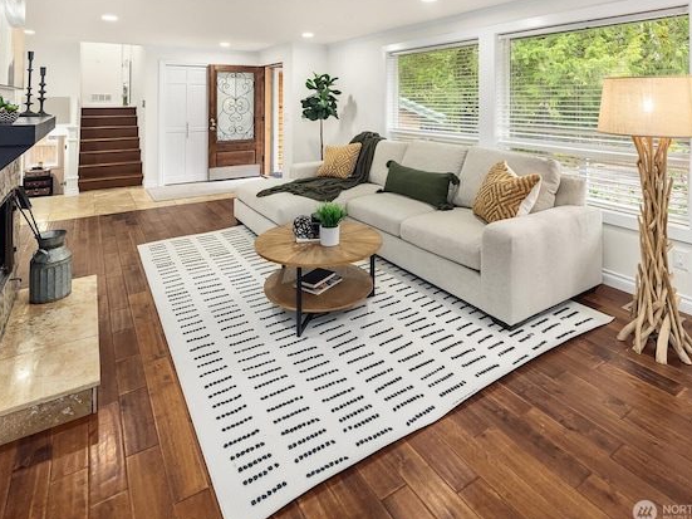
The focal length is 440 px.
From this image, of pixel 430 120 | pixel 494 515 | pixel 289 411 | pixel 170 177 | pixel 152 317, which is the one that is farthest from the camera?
pixel 170 177

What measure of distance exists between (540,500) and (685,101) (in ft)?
6.52

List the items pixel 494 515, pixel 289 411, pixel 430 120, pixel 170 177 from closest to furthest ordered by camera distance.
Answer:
pixel 494 515, pixel 289 411, pixel 430 120, pixel 170 177

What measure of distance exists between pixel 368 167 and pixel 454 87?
1221mm

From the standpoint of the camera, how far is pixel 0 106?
1.90 metres

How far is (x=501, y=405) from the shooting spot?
204 cm

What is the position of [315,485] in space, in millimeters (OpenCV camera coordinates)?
(-108, 812, 1584)

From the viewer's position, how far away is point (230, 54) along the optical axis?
775 centimetres

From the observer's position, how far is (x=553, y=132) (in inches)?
145

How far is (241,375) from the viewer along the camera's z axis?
2250 millimetres

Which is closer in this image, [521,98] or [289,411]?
[289,411]

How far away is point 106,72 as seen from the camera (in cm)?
956

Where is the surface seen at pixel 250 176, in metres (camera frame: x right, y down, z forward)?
(-1.81, -1.57, 8.37)

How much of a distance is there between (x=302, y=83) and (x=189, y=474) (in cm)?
603

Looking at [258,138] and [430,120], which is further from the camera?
[258,138]

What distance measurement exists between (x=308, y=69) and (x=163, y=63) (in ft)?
8.28

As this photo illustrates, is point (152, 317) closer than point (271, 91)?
Yes

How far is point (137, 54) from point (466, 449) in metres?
8.63

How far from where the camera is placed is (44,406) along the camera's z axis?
1.84 meters

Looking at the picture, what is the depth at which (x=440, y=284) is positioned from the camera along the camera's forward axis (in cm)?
316

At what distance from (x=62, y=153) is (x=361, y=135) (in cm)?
667

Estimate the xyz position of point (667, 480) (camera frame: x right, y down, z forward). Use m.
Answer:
(1.17, 0.80, 1.60)

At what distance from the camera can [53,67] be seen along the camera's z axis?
315 inches
